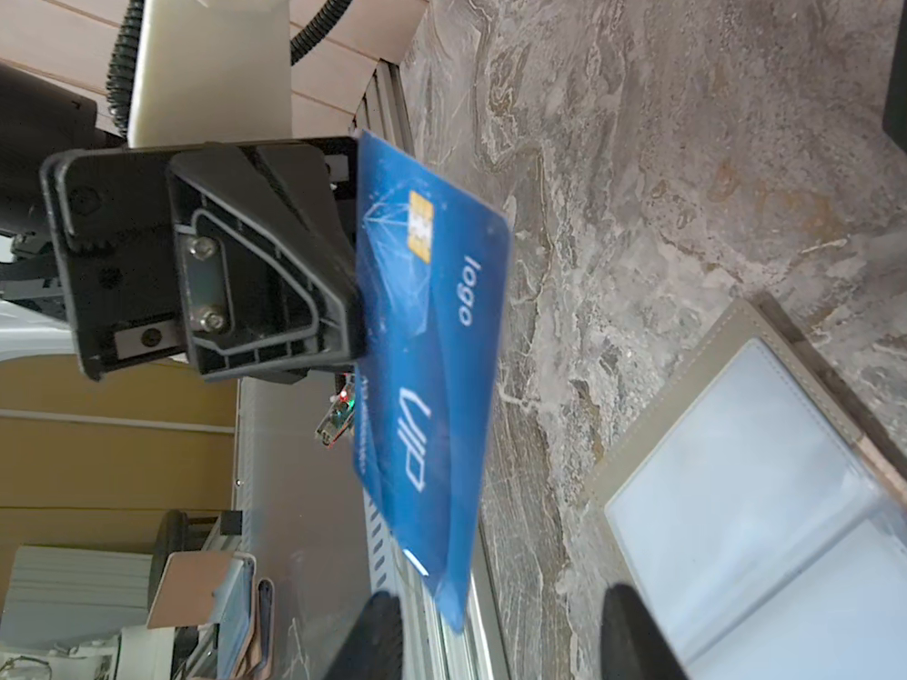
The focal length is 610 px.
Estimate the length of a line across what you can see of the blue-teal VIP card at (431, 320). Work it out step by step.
Actual span: about 8.2 cm
Endpoints: (425, 581), (435, 175)
Span in the image = sqrt((435 - 425)^2 + (581 - 175)^2) = 406 px
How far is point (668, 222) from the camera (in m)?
0.260
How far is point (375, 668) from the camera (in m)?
0.075
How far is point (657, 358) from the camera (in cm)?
25.1
